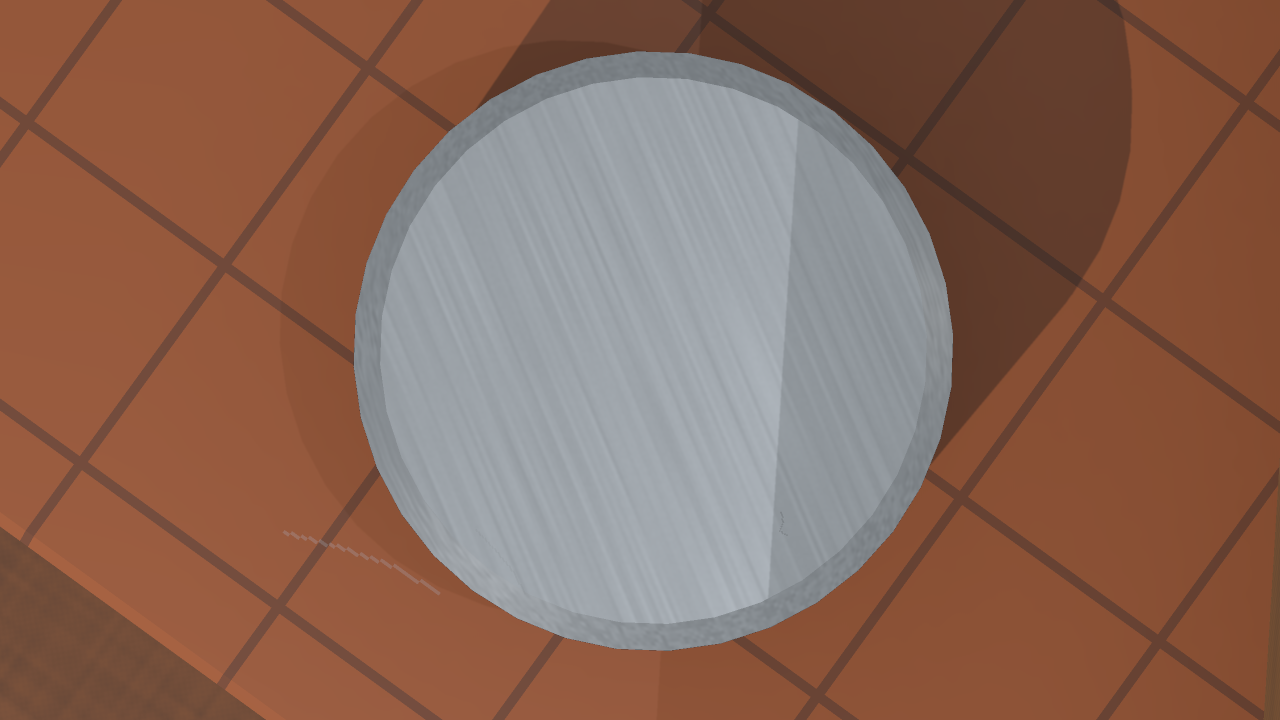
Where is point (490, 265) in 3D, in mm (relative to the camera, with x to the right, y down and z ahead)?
(-21, -13, 540)

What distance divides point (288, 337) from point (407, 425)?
42 mm

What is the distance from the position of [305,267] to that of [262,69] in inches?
1.20

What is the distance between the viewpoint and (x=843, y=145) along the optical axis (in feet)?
1.78

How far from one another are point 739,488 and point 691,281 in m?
0.03

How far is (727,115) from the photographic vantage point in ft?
1.77

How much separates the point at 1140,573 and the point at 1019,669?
0.02 m

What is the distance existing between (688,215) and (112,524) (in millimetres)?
103

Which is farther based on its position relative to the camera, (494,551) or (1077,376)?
(1077,376)

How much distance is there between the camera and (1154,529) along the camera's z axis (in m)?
0.57

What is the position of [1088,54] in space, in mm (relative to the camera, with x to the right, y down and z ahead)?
(67, -46, 576)

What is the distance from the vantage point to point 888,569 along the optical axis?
57.5 cm

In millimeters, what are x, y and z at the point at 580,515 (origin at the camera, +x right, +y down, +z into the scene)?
(-8, 22, 540)

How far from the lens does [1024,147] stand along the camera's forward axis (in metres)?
0.58

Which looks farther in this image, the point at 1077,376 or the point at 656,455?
the point at 1077,376

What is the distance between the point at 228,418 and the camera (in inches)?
22.65

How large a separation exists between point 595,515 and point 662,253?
38mm

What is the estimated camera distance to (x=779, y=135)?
0.54 metres

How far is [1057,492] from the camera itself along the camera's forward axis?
0.57 metres

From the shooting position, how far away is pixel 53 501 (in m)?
0.57
